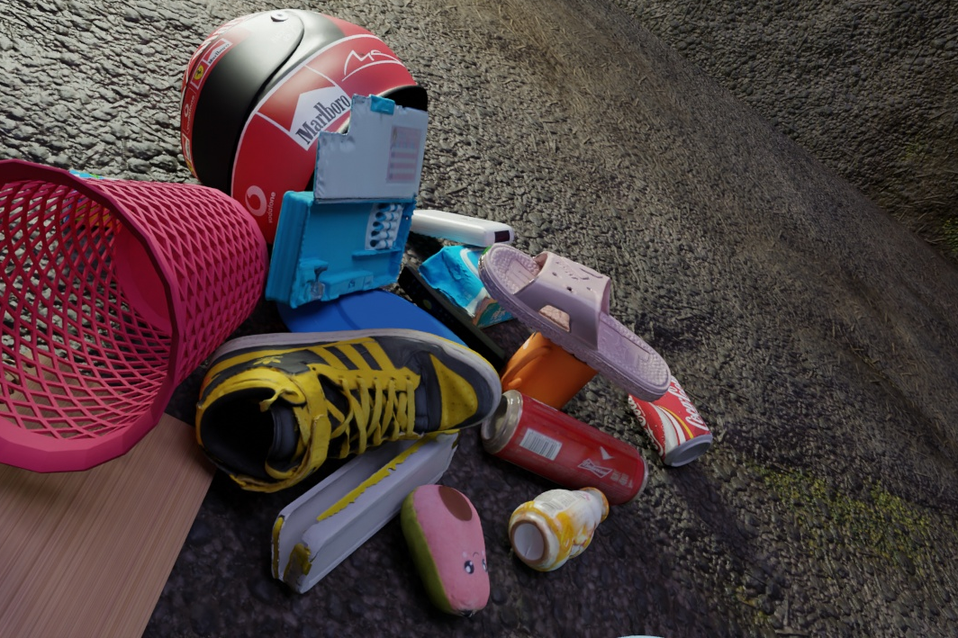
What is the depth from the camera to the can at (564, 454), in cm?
82.6
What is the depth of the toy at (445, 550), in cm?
66.8
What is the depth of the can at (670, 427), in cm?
97.7
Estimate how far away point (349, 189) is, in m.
0.727
